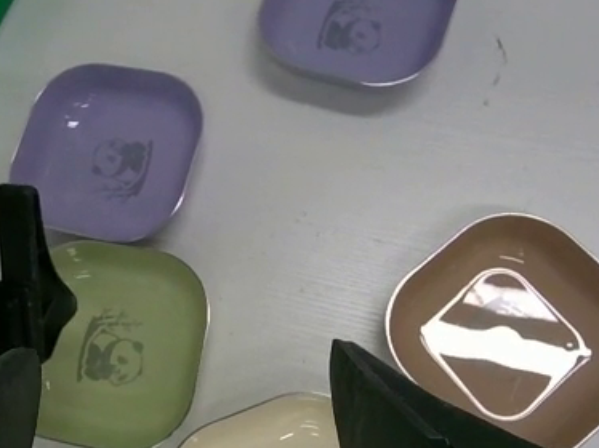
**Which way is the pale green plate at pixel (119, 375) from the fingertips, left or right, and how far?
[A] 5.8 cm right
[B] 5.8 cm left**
B

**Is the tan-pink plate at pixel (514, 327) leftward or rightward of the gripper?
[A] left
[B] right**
B

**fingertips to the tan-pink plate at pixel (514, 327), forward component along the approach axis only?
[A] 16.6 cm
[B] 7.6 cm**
A

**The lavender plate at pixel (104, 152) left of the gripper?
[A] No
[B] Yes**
B

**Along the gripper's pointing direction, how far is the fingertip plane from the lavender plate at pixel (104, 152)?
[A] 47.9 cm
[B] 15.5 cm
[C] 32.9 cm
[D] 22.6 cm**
C

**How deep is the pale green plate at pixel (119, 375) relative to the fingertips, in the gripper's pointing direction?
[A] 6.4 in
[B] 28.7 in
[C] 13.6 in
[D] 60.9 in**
A

